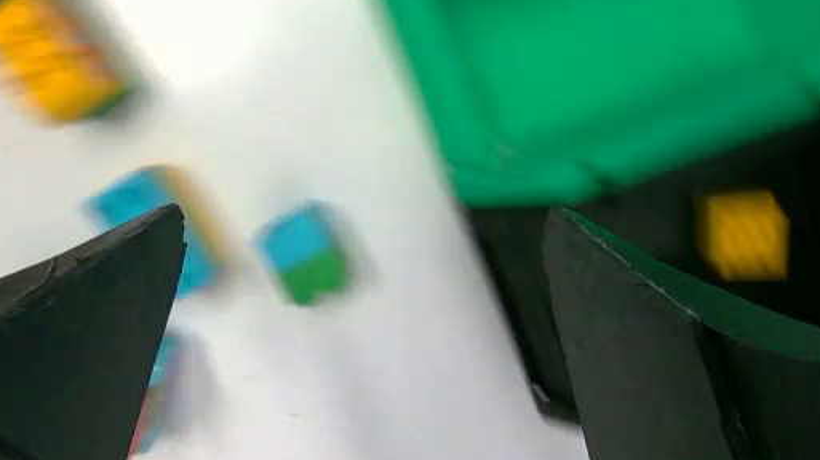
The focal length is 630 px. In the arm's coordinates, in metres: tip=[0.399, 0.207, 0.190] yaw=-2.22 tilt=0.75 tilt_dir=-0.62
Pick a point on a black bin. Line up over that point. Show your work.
Black bin: at (643, 202)
Where the gripper would land: (386, 133)
Error right in the image: about 0.130 m
Error up in the image: about -0.033 m
Image right, in the arm's axes = (cos(yaw), sin(yaw)) = (cos(-2.22), sin(-2.22)) = (-0.605, -0.797)
Image up, in the arm's axes = (-sin(yaw), cos(yaw)) = (0.797, -0.605)
Move = error right * image right + error up * image up = 0.130 * (-0.605, -0.797) + (-0.033) * (0.797, -0.605) = (-0.105, -0.084) m
Goal = tip + move = (0.399, 0.207) + (-0.105, -0.084) = (0.294, 0.123) m
Distance to move = sqrt((-0.105)^2 + (-0.084)^2) = 0.134 m
Lined up before the move (within 0.02 m)? 0.134 >= 0.02, so no
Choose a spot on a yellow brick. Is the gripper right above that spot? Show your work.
Yellow brick: at (745, 235)
Where the gripper would land: (386, 133)
Error right in the image: about 0.178 m
Error up in the image: about -0.048 m
Image right, in the arm's axes = (cos(yaw), sin(yaw)) = (cos(-2.22), sin(-2.22)) = (-0.605, -0.797)
Image up, in the arm's axes = (-sin(yaw), cos(yaw)) = (0.797, -0.605)
Move = error right * image right + error up * image up = 0.178 * (-0.605, -0.797) + (-0.048) * (0.797, -0.605) = (-0.146, -0.113) m
Goal = tip + move = (0.399, 0.207) + (-0.146, -0.113) = (0.253, 0.094) m
Distance to move = sqrt((-0.146)^2 + (-0.113)^2) = 0.185 m
Lined up (within 0.02 m)? 0.185 >= 0.02, so no
